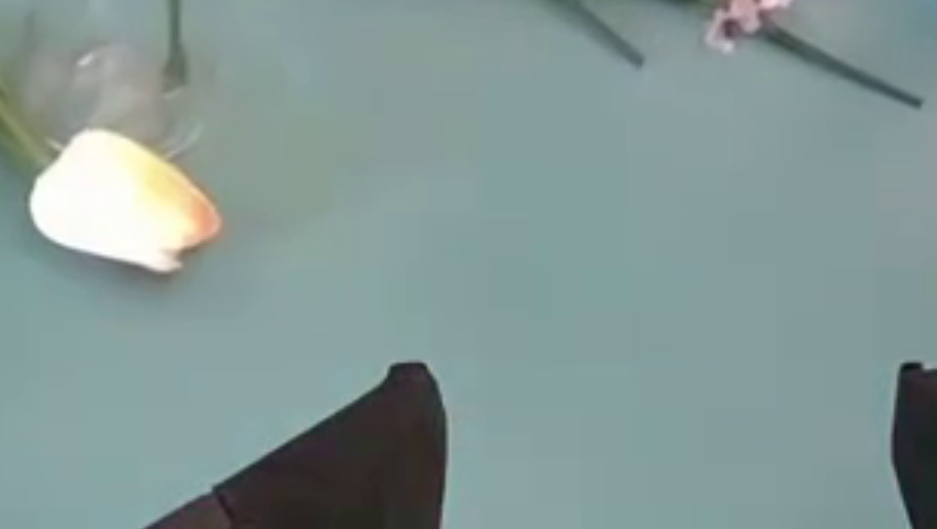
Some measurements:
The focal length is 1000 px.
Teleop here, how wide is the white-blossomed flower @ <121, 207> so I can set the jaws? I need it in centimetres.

About 4.3 cm.

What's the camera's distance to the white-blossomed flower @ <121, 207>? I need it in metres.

About 0.276 m.

